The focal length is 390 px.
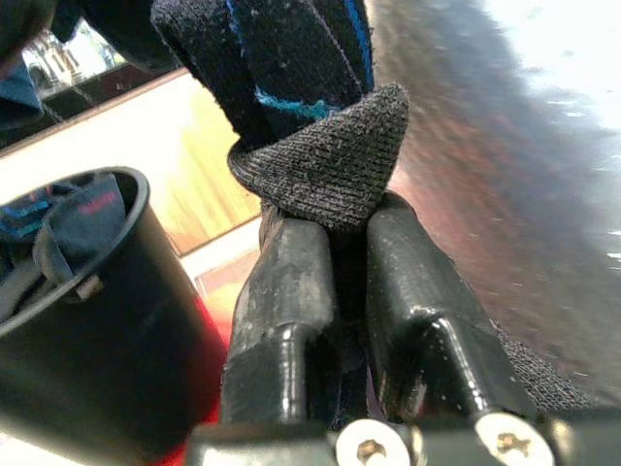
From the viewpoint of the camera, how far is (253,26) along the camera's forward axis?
0.224 ft

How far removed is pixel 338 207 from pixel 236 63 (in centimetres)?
3.2

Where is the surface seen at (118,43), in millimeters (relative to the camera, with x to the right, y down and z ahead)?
(-119, -113, 237)

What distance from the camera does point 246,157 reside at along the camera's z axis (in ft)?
0.248

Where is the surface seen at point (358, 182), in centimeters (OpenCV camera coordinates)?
(0.8, -0.8, 7.0)

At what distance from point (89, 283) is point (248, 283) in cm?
31.1

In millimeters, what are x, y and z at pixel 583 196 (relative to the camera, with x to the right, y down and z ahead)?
(72, -8, 104)

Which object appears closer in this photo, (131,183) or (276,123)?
(276,123)

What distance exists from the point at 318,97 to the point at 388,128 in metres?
0.014

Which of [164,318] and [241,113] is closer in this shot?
[241,113]

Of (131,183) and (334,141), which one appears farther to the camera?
(131,183)

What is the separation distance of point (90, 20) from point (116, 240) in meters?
0.176

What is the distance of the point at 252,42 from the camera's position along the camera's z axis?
6.9 cm

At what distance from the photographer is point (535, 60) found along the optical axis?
98 mm

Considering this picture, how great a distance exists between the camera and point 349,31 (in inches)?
2.90

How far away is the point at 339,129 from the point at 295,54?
0.016 m

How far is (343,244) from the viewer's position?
75mm

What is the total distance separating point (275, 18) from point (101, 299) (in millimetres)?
333

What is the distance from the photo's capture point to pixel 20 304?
0.320 metres

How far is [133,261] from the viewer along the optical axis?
0.357 m

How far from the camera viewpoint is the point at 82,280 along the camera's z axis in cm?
31.3
